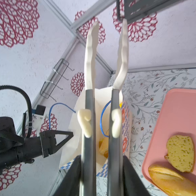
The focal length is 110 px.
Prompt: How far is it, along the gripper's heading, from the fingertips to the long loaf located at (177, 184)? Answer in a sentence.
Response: The long loaf located at (177, 184) is 125 millimeters ahead.

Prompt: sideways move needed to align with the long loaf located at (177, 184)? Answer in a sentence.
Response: I'd say 225 millimeters to the right.

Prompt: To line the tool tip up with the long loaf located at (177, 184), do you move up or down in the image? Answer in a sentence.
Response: Move the hand down.

